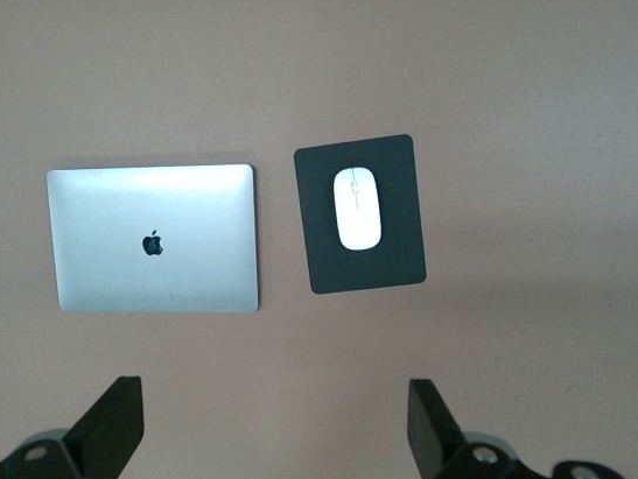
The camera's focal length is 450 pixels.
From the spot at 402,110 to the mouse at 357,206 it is 146 mm.
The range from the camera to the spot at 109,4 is 608 mm.
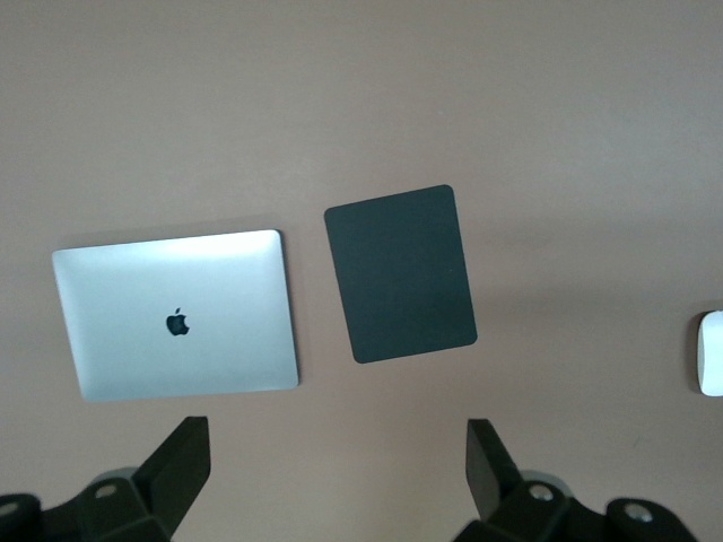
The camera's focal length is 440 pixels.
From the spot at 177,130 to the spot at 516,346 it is 512 mm.
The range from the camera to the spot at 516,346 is 569 mm.
